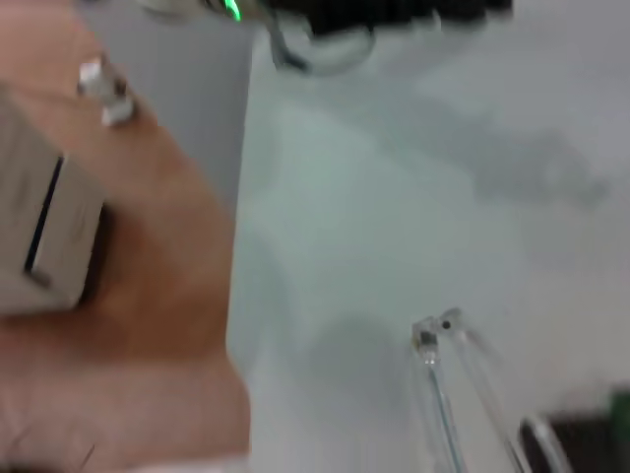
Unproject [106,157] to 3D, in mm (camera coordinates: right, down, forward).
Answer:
(-612, -233, 1710)

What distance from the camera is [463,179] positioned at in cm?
53.7

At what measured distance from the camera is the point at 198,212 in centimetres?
154.9

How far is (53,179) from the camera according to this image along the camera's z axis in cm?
138.2

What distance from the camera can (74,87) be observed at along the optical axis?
6.055 feet

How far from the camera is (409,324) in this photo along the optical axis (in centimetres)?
47.0

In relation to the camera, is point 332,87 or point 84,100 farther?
point 84,100

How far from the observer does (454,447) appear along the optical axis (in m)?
0.412

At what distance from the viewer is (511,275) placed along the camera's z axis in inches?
18.71

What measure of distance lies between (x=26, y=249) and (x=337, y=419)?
103.5 cm

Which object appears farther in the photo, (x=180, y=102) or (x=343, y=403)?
(x=180, y=102)

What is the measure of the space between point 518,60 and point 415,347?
1.059 ft

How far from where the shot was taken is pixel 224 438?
122.5cm

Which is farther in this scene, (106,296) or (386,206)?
(106,296)

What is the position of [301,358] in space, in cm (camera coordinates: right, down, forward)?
(-1.6, 9.5, 47.3)

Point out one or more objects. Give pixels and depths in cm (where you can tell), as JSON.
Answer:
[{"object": "brown floor", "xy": [148, 295], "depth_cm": 145.5}, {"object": "case", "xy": [620, 406]}]

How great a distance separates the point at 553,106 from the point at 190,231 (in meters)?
1.114

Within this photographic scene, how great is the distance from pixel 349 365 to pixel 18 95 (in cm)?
182.1
